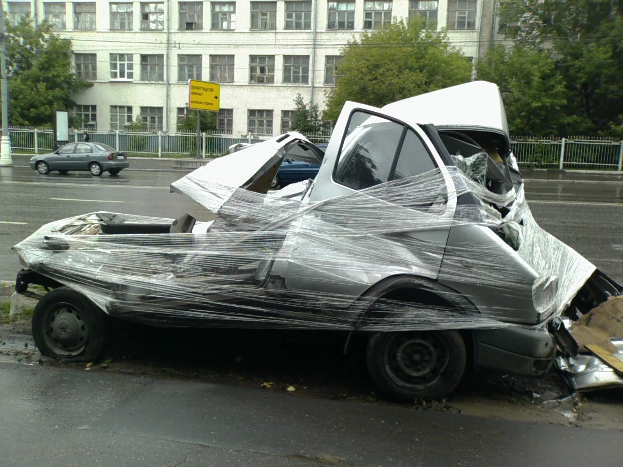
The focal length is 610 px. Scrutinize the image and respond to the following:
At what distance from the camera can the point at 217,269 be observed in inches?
167

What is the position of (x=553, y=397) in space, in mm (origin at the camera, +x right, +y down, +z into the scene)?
(1657, 1125, 4164)

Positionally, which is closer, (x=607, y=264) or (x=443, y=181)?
(x=443, y=181)

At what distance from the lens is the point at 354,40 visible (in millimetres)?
33500

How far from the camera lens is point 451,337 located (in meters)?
3.85

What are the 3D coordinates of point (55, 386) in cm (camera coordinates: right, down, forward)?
(-175, 105, 416)

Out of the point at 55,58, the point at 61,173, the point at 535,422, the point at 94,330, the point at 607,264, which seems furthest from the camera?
the point at 55,58

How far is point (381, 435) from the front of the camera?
352 centimetres

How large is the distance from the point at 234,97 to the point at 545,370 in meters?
39.3

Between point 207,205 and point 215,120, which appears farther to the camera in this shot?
point 215,120

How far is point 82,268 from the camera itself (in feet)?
14.8

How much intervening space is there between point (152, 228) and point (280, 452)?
9.49ft

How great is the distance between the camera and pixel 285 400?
400cm

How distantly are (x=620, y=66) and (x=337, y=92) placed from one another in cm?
1415

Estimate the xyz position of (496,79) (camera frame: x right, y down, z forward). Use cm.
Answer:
(958, -794, 3141)

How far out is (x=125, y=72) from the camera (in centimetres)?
4253

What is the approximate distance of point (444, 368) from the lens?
3.90 meters

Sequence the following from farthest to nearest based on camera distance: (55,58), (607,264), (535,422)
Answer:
(55,58), (607,264), (535,422)

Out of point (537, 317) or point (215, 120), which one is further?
point (215, 120)

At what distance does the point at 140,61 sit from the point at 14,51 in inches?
314

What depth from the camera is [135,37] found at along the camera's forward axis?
138 ft

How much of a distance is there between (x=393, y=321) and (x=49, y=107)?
135ft

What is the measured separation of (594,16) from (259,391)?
32755mm
